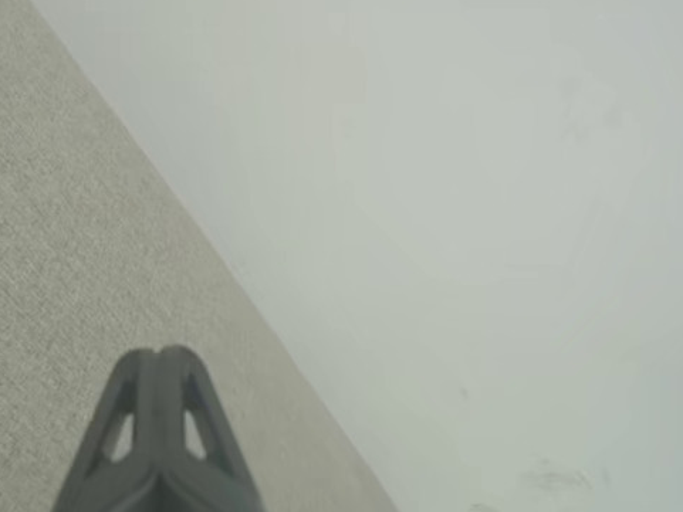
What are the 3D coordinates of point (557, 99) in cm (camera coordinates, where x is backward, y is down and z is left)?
(-65.4, -13.1, -17.8)

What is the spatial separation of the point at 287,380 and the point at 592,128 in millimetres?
388

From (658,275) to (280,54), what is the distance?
0.433 m

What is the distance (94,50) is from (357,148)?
24.8 cm

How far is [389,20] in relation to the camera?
603mm

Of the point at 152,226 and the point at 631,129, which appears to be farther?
the point at 631,129

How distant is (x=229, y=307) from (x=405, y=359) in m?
0.414

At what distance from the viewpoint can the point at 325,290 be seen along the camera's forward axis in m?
0.731

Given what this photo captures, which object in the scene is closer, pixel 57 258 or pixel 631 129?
pixel 57 258

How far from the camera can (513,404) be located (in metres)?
0.832

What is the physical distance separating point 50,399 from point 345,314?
0.538 metres

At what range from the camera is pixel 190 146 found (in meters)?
0.635

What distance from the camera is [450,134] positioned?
0.659m

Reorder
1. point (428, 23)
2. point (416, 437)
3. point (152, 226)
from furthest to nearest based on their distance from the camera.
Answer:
point (416, 437)
point (428, 23)
point (152, 226)

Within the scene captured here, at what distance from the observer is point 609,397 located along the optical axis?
837mm

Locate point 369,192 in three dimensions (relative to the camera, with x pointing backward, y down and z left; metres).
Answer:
(-0.678, -0.059, -0.024)

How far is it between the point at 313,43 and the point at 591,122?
0.830 feet

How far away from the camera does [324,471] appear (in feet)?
1.380

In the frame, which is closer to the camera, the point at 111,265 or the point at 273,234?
the point at 111,265

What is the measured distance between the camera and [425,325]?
76.5 cm

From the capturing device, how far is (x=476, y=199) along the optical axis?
69.6cm

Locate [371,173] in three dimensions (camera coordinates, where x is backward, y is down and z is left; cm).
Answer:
(-67.0, -7.6, -2.5)

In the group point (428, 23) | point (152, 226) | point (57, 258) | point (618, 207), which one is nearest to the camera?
point (57, 258)
